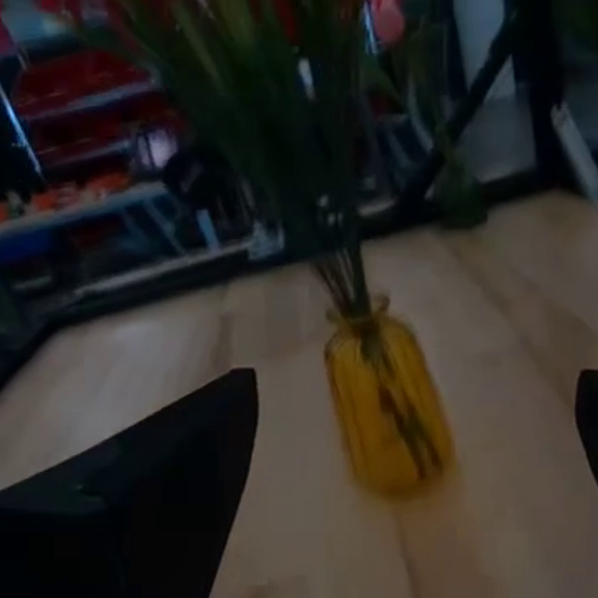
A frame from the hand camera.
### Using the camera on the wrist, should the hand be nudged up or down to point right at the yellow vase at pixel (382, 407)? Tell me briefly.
Down, toward the yellow vase at pixel (382, 407).

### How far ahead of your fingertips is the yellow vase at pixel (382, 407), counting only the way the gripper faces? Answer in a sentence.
The yellow vase at pixel (382, 407) is 0.170 m ahead.

